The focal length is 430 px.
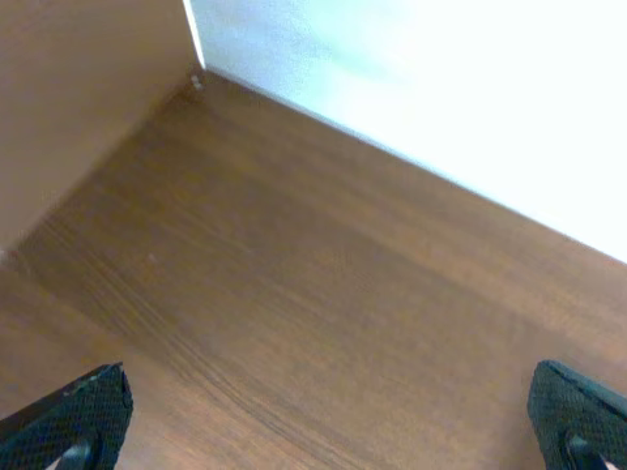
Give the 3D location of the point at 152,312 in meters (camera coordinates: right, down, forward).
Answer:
(-0.197, 0.095, 0.529)

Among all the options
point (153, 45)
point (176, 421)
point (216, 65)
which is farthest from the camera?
point (216, 65)

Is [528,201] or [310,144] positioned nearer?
[528,201]

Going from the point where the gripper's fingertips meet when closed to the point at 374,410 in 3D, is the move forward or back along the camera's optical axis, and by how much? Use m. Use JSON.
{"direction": "forward", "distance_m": 0.377}

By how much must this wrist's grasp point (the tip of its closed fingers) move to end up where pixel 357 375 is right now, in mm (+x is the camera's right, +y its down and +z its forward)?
(48, 129, 395)

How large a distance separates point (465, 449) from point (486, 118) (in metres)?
0.381

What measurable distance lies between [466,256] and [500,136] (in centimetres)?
16.0

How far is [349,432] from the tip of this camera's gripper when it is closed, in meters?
0.411

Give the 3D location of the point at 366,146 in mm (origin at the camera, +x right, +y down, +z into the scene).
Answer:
(81, -135, 645)

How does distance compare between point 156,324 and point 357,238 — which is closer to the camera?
point 156,324

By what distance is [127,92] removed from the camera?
0.618 metres

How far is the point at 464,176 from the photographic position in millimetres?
598

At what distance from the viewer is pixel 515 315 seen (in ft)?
1.707

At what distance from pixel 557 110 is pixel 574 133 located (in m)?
0.035

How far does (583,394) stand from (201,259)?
525 mm

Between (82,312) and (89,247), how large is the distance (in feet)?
0.297

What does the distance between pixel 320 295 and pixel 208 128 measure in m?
0.324

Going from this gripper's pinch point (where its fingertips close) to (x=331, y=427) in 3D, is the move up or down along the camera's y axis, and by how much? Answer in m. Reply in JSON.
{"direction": "down", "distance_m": 0.178}

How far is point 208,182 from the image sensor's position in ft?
2.030

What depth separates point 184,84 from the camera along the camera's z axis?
70.7 cm

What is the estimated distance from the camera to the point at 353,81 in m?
0.571

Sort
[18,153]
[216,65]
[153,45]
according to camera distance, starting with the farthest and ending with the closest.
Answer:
[216,65] → [153,45] → [18,153]

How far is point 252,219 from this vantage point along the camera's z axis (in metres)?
0.589

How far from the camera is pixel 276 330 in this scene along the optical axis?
20.33 inches

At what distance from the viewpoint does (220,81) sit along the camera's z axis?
2.336 feet

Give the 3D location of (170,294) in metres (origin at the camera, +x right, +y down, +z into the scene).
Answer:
(-0.179, 0.075, 0.540)

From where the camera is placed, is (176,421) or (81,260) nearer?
(176,421)
